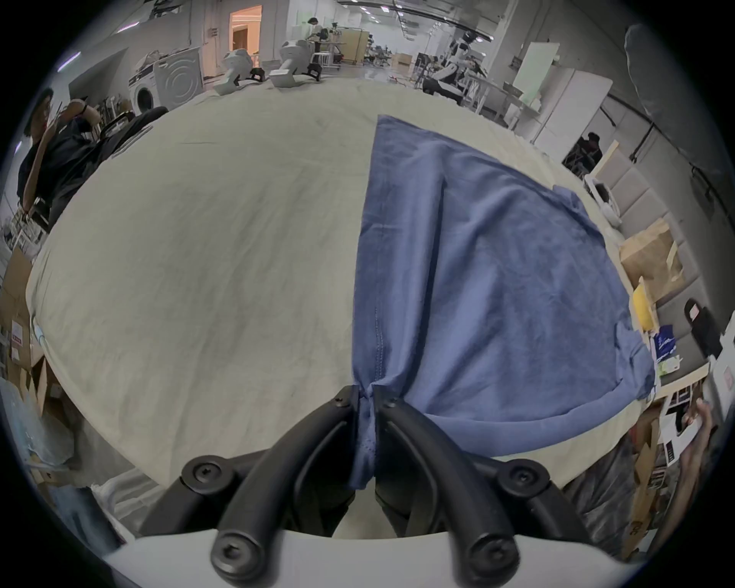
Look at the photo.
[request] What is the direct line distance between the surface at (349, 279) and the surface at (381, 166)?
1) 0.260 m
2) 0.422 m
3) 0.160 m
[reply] 3)
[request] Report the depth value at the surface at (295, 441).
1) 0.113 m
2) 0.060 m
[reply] 2)
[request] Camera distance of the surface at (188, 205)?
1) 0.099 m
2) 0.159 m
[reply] 2)
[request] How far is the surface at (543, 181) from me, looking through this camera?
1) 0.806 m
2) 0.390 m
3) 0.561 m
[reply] 2)
